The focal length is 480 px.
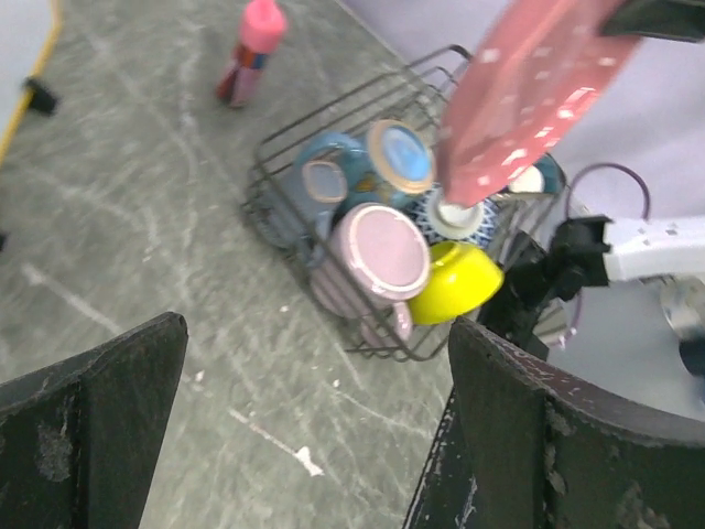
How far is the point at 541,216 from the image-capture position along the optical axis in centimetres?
79.2

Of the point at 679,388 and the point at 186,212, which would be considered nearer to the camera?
the point at 186,212

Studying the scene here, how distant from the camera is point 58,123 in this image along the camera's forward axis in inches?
17.59

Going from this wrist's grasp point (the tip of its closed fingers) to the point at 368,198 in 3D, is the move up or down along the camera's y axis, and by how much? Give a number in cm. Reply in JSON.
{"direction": "up", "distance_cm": 8.4}

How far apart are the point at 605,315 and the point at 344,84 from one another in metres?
0.556

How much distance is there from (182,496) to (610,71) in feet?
1.515

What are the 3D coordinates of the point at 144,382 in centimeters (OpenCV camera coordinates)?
(-5.1, 2.9, 11.5)

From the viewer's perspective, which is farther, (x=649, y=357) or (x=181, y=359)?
(x=649, y=357)

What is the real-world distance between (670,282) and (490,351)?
975 millimetres

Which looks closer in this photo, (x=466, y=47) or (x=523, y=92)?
(x=523, y=92)

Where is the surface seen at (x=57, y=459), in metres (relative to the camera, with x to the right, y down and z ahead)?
(-0.051, 0.034, 0.079)

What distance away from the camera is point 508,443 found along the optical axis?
9.8 cm

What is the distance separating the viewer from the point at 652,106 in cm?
71.8

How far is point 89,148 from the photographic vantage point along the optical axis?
45.5cm

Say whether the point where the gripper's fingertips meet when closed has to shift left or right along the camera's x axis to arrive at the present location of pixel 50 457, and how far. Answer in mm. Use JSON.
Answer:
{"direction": "left", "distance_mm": 39}

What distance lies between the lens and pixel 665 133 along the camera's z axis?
0.740m

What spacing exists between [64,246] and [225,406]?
0.665ft

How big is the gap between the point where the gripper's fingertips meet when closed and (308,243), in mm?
318

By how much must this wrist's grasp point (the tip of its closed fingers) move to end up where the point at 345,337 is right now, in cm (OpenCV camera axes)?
(0.4, 6.2, 37.5)

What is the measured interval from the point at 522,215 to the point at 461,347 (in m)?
0.681

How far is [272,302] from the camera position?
49.5 cm

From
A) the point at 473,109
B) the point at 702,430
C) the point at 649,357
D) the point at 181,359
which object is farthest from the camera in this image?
the point at 649,357

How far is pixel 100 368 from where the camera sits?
0.095m

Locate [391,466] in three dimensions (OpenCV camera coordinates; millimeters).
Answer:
(41, 211, 496)

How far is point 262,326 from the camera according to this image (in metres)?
0.480

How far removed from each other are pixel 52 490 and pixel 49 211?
0.413 m

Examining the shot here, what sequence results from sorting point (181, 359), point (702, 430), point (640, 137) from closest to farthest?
point (702, 430) < point (181, 359) < point (640, 137)
